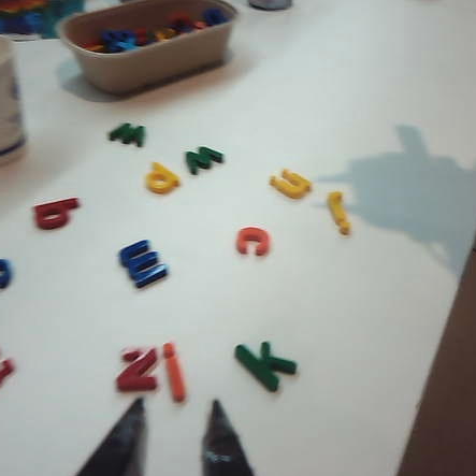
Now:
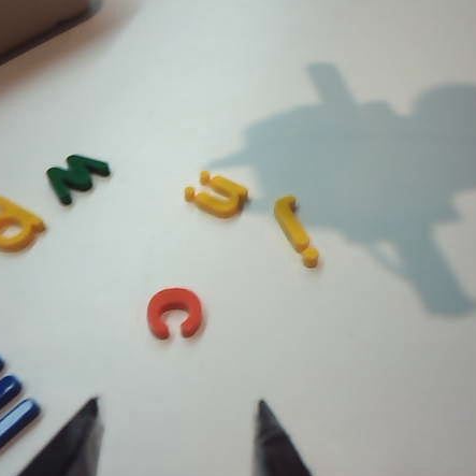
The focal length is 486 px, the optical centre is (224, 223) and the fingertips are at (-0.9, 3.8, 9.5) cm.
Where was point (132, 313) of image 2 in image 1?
[226, 237]
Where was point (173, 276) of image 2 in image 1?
[254, 222]
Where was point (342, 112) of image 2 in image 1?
[389, 150]
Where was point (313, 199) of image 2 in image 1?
[357, 198]
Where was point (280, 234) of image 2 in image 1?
[328, 213]
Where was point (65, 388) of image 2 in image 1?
[181, 266]
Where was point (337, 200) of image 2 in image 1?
[372, 200]
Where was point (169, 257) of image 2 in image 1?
[253, 213]
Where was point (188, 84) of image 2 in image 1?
[283, 116]
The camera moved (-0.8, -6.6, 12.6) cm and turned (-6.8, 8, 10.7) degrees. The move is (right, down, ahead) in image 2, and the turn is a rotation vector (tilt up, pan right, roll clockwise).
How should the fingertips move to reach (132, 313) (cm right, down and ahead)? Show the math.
In image 1: (226, 237)
Lens distortion: small
With the camera's turn undone = (226, 237) rotated by (6.8, -8, -10.7) degrees = (155, 185)
Parallax in y = 185 - 313 = -128 px
Pixels from centre = 185 - 223 = -38 px
Depth = (focal length * move down - pixels from centre * move ahead) / parallax = (486 * (-6.6) - (-38) * 12.6) / (-128) = (-3207.6 - (-478.8)) / (-128) = -2728.8 / (-128) = 21.3 cm
Right of the camera = (x - centre x) * depth / focal length = (132 - 224) * 21.3 / 486 = -4.0 cm
Down from the camera = (y - centre y) * depth / focal length = (313 - 223) * 21.3 / 486 = 3.9 cm
From the fingertips = (right, down, depth) - fingertips = (-4.0, 3.9, 21.3) - (-0.9, 3.8, 9.5) = (-3.1, 0.1, 11.8) cm
Would closing now pinch that exact spot? no
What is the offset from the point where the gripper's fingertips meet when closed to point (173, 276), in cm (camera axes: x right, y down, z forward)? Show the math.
In image 1: (254, 222)
Lens distortion: small
With the camera's turn undone = (254, 222) rotated by (6.8, -8, -10.7) degrees = (180, 165)
Parallax in y = 165 - 276 = -111 px
Pixels from centre = 165 - 223 = -58 px
Depth = (focal length * move down - pixels from centre * move ahead) / parallax = (486 * (-6.6) - (-58) * 12.6) / (-111) = (-3207.6 - (-730.8)) / (-111) = -2476.8 / (-111) = 22.3 cm
Right of the camera = (x - centre x) * depth / focal length = (173 - 224) * 22.3 / 486 = -2.3 cm
Down from the camera = (y - centre y) * depth / focal length = (276 - 223) * 22.3 / 486 = 2.4 cm
From the fingertips = (right, down, depth) - fingertips = (-2.3, 2.4, 22.3) - (-0.9, 3.8, 9.5) = (-1.4, -1.4, 12.8) cm
Would closing now pinch that exact spot? no
